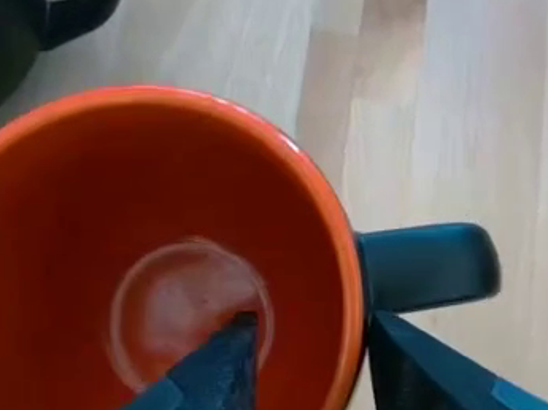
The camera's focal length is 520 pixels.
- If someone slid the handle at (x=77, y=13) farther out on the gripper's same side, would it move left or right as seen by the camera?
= left
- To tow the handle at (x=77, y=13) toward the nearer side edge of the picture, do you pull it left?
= yes
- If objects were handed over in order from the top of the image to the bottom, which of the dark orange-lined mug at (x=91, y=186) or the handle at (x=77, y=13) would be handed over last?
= the dark orange-lined mug
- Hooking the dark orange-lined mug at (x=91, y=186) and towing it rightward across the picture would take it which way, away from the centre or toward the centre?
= toward the centre
